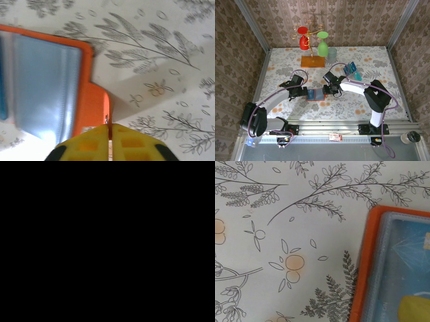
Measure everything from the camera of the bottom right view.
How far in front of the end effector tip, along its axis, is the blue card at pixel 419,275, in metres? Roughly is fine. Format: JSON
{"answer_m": 0.04}
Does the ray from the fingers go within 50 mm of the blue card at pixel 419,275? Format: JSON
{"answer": false}
